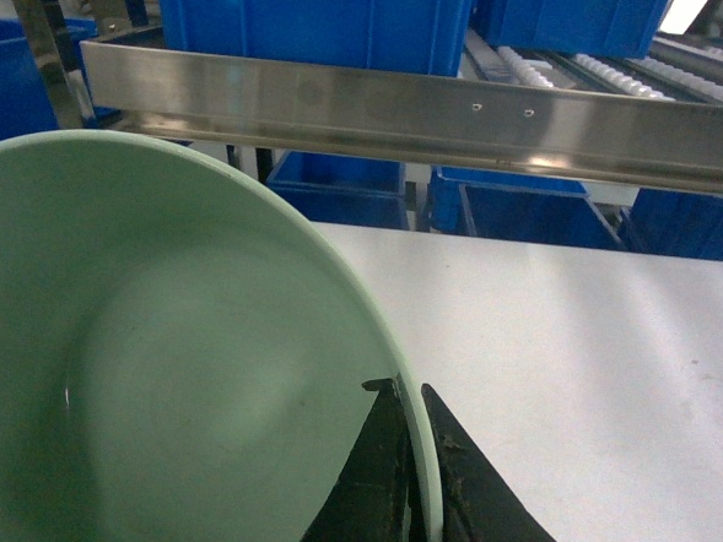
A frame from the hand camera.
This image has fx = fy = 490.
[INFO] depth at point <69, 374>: 12.5 cm
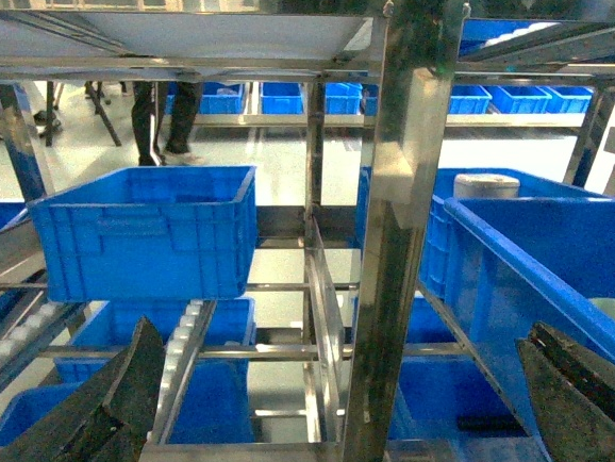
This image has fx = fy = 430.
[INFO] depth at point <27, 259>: 94.8 cm
